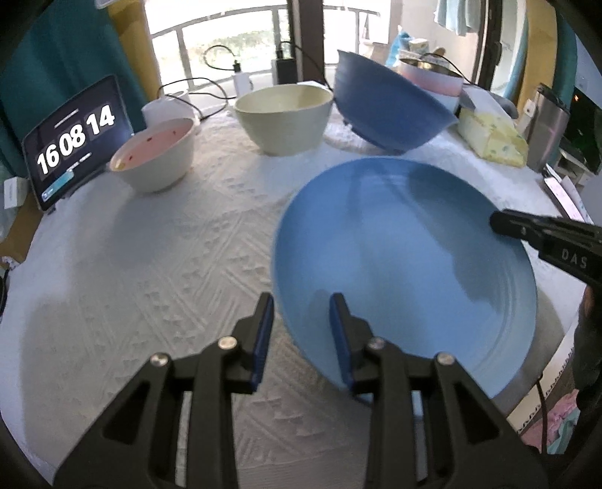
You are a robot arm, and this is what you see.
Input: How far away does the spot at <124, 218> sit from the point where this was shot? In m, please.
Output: Roughly 0.22 meters.
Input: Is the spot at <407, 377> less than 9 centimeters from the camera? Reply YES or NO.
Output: YES.
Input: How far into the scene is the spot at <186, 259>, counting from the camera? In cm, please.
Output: That's 18 centimeters.
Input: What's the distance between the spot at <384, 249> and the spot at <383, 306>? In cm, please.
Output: Close to 4 centimeters.
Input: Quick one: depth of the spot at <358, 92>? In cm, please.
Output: Roughly 19 centimeters.
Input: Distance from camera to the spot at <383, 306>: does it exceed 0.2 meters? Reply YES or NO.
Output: NO.
